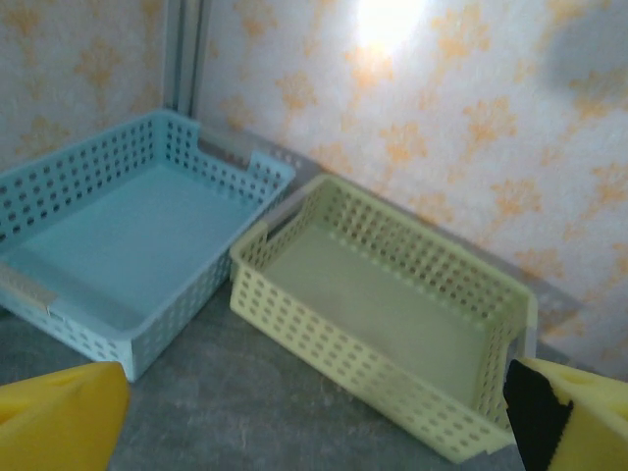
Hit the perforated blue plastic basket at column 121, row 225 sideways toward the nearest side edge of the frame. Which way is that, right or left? Left.
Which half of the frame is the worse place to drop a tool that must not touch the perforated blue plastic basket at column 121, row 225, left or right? Left.
